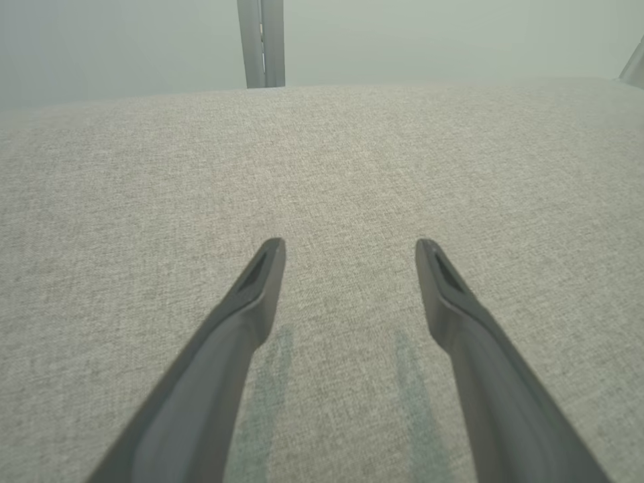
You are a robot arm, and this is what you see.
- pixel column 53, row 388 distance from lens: 11.6 cm.
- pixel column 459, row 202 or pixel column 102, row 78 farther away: Pixel column 102, row 78.
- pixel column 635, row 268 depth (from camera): 16.4 cm.
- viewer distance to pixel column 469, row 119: 27.2 cm.
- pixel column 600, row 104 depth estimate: 33.6 cm.
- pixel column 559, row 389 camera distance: 12.2 cm.
